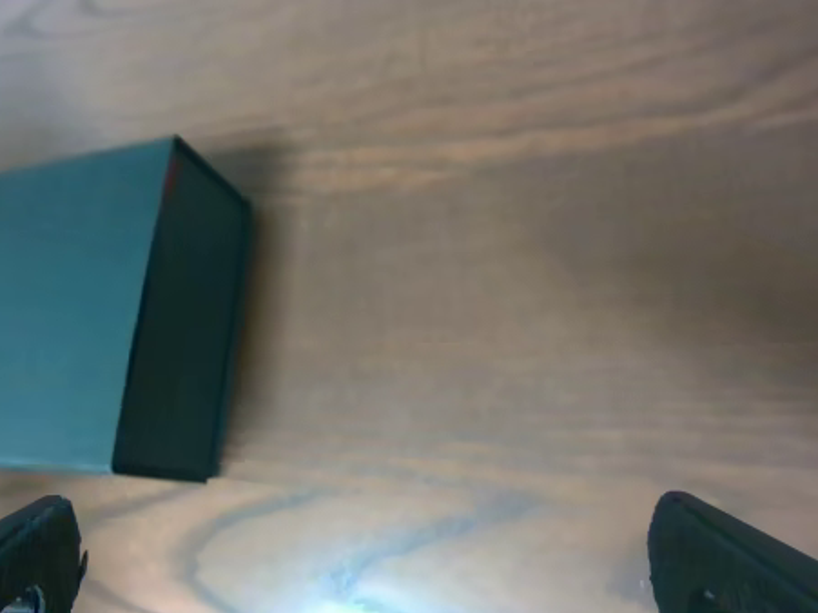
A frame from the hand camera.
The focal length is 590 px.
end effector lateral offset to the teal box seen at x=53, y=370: 15.4 centimeters left
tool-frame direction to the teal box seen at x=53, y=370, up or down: down
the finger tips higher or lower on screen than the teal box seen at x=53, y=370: lower
